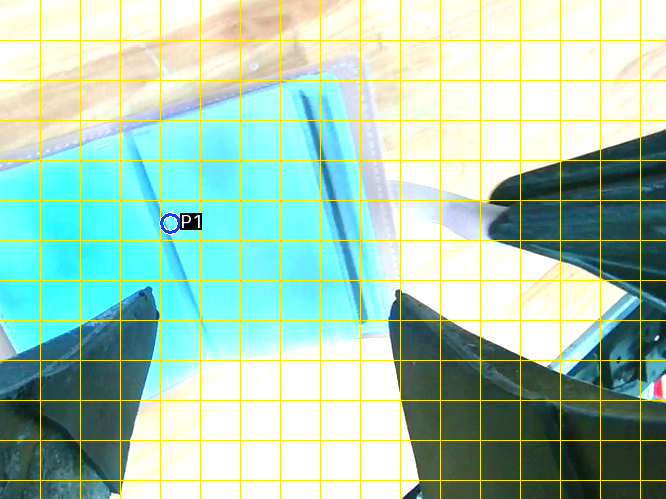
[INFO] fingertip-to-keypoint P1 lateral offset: left: 3.6 centimeters
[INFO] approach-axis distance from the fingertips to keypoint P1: 2.8 centimeters
